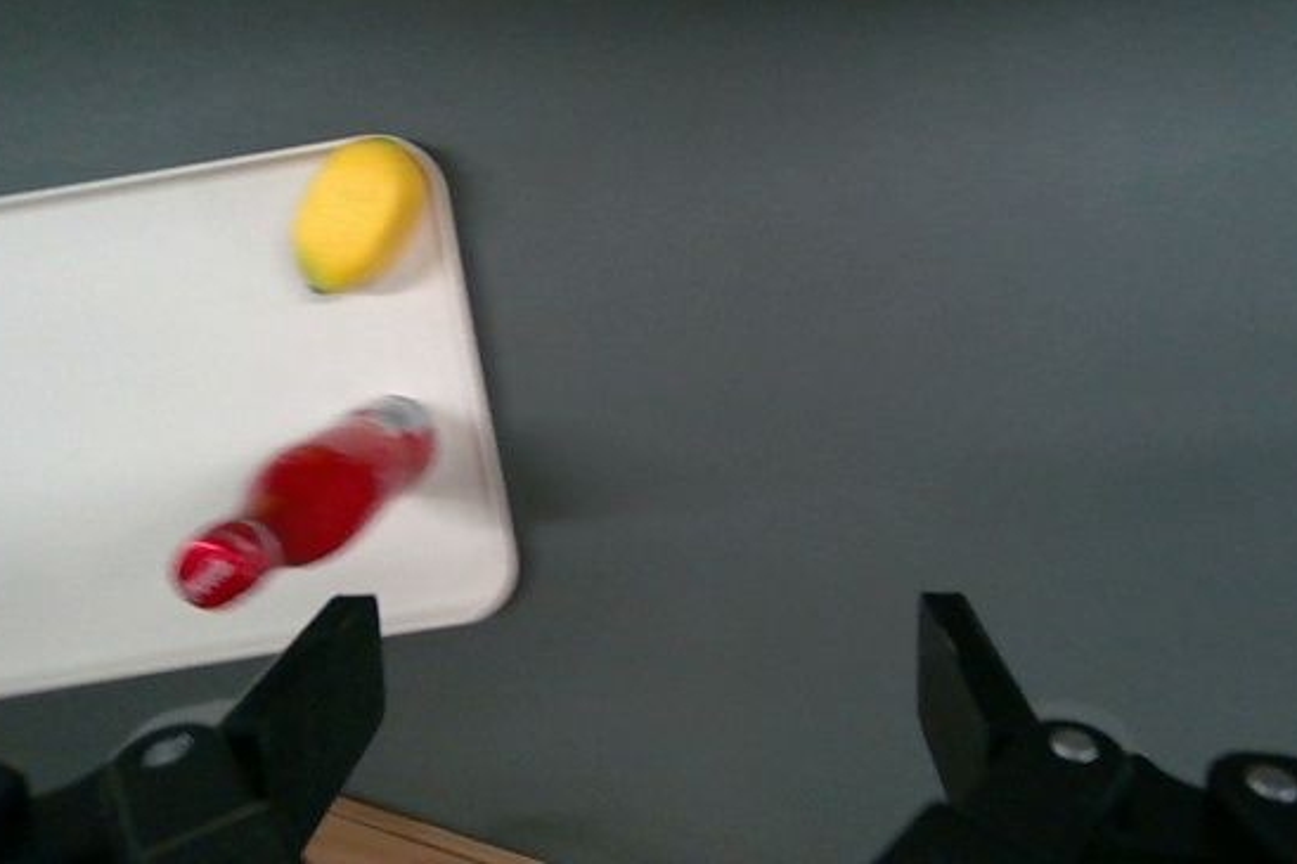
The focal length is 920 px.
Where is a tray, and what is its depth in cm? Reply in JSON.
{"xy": [131, 342], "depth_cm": 48.6}
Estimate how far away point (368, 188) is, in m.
0.43
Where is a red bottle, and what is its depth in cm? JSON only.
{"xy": [315, 495], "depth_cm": 35.8}
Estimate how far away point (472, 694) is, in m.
0.50
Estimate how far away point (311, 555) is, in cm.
35.5
